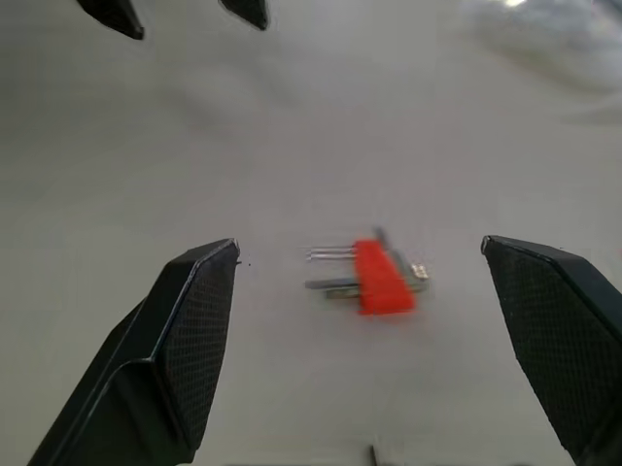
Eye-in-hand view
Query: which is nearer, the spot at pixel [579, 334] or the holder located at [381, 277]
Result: spot at pixel [579, 334]
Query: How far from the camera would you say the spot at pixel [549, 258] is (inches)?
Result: 3.0
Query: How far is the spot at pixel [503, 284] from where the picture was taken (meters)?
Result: 0.092
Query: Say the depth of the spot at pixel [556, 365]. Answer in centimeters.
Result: 7.1
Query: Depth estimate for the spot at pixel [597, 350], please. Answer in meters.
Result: 0.061
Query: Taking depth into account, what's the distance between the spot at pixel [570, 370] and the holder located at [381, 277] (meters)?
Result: 0.153
